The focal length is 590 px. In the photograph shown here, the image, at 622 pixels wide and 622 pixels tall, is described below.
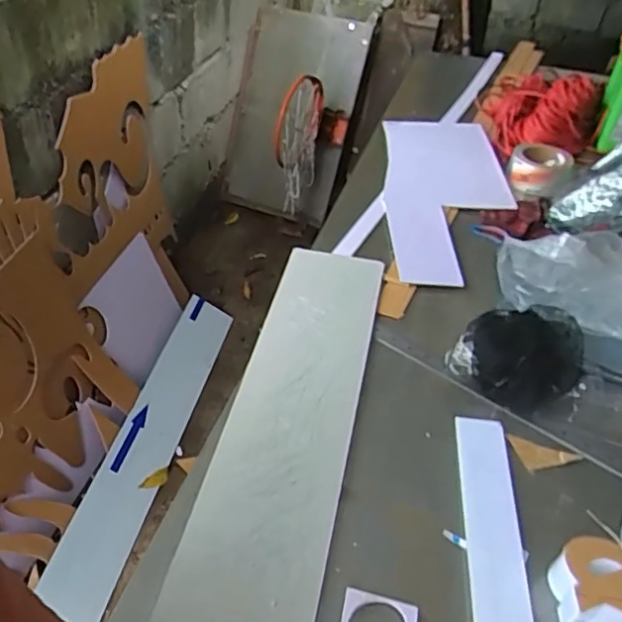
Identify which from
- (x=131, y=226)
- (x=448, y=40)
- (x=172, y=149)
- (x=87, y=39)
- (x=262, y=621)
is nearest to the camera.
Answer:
(x=262, y=621)

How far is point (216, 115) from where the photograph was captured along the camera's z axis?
221.0 cm

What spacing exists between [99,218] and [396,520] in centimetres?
124.0

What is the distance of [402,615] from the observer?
1.681 feet

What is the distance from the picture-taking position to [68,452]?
136.5 cm

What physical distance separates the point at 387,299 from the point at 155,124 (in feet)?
3.889

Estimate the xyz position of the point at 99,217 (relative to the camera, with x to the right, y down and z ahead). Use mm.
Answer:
(-561, -247, 1542)

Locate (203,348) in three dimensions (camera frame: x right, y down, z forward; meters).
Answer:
(-0.333, 0.116, 1.800)

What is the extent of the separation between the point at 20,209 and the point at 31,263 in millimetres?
124

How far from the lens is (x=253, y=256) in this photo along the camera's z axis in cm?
219.0

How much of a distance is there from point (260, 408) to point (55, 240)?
0.903m

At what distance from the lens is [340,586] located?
0.529 m

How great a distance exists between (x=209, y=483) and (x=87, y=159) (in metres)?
1.091

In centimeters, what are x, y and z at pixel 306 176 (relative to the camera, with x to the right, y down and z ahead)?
(-2.4, -49.9, 229.2)

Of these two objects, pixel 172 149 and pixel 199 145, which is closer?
pixel 172 149

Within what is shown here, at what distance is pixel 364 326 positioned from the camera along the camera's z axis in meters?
0.811

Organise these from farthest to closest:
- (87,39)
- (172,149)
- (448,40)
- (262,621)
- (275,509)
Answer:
(448,40)
(172,149)
(87,39)
(275,509)
(262,621)

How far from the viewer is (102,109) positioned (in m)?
1.436

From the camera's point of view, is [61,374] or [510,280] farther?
[61,374]

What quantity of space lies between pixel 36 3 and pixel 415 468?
1.136m

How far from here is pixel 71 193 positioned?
1399 mm

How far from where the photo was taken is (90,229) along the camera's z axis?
1.511 m
